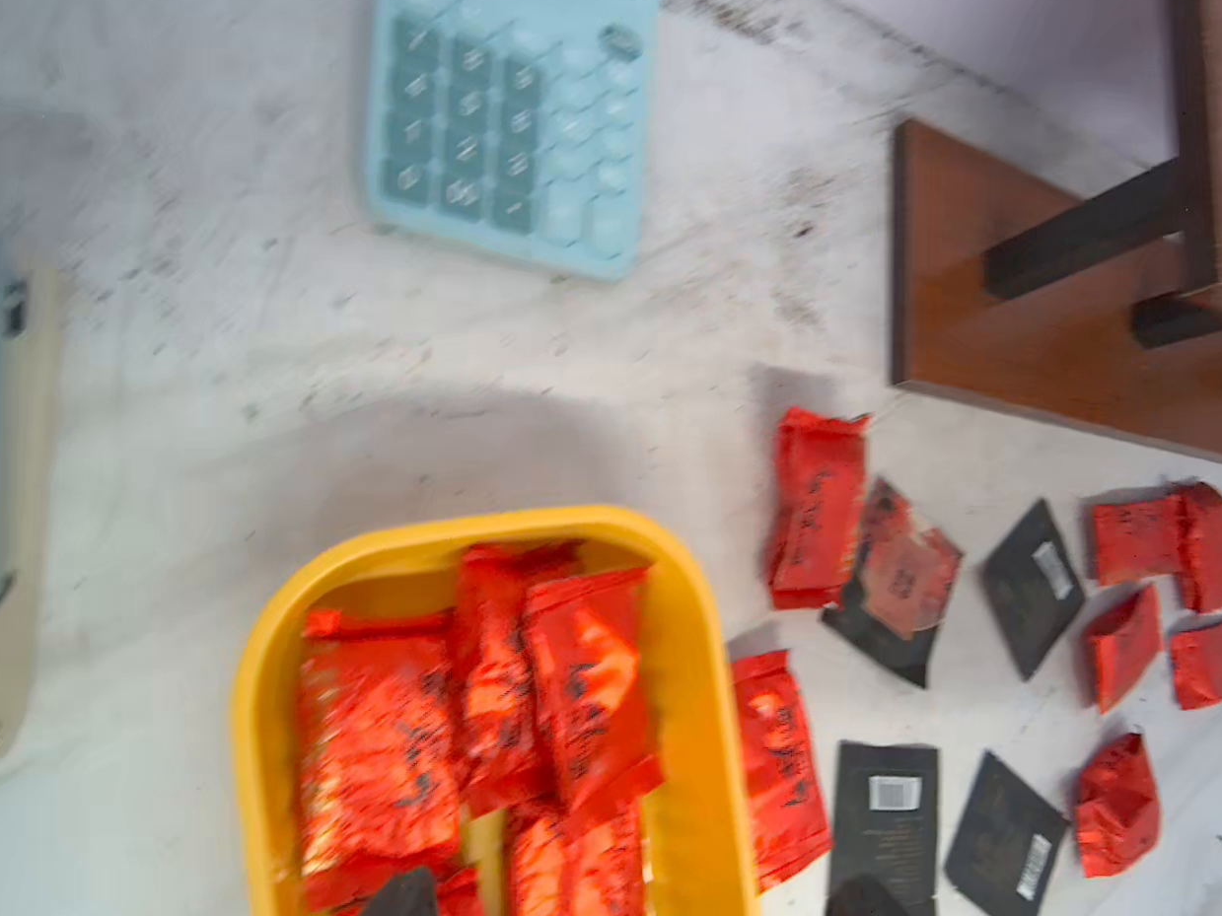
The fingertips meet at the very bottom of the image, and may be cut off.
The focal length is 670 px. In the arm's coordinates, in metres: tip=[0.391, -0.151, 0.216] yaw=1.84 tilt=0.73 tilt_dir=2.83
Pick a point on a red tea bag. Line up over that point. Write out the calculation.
Red tea bag: at (582, 612)
Going straight down, the gripper lands at: (438, 738)
Gap right in the image: about 0.046 m
Gap up in the image: about 0.043 m
Image right, in the arm's axes = (cos(yaw), sin(yaw)) = (cos(1.84), sin(1.84)) = (-0.266, 0.964)
Image up, in the arm's axes = (-sin(yaw), cos(yaw)) = (-0.964, -0.266)
Move = gap right * image right + gap up * image up = 0.046 * (-0.266, 0.964) + 0.043 * (-0.964, -0.266) = (-0.054, 0.033) m
Target = tip + move = (0.391, -0.151) + (-0.054, 0.033) = (0.337, -0.118) m
Distance to move = sqrt((-0.054)^2 + 0.033^2) = 0.063 m
Lined up before moving (within 0.02 m)? 0.063 >= 0.02, so no
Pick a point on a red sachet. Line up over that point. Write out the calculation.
Red sachet: at (779, 760)
Going straight down, the gripper lands at: (438, 738)
Gap right in the image: about 0.166 m
Gap up in the image: about -0.023 m
Image right, in the arm's axes = (cos(yaw), sin(yaw)) = (cos(1.84), sin(1.84)) = (-0.266, 0.964)
Image up, in the arm's axes = (-sin(yaw), cos(yaw)) = (-0.964, -0.266)
Move = gap right * image right + gap up * image up = 0.166 * (-0.266, 0.964) + (-0.023) * (-0.964, -0.266) = (-0.022, 0.166) m
Target = tip + move = (0.391, -0.151) + (-0.022, 0.166) = (0.369, 0.015) m
Distance to move = sqrt((-0.022)^2 + 0.166^2) = 0.167 m
Lined up before moving (within 0.02 m)? 0.167 >= 0.02, so no
